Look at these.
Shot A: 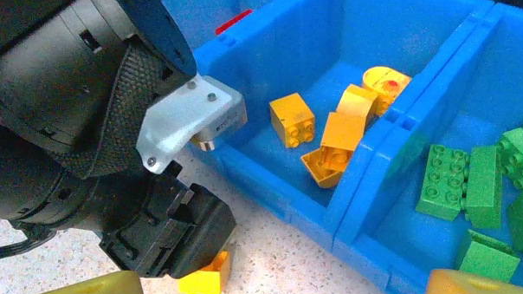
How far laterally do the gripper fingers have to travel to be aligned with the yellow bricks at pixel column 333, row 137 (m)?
That's 0.042 metres right.
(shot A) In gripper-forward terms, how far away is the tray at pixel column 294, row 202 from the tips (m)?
0.139 metres in the pointing direction.
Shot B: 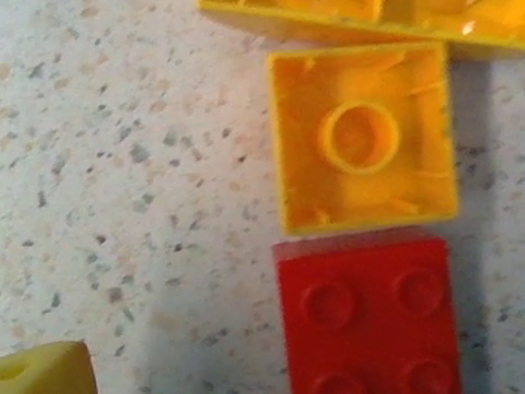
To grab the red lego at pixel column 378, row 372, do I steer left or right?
right
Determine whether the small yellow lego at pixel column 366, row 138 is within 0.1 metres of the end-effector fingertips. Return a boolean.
true
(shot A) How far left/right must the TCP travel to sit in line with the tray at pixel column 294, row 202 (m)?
It comes to 0.010 metres right.
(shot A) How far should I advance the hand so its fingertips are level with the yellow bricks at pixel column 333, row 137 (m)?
Around 0.187 metres to go.
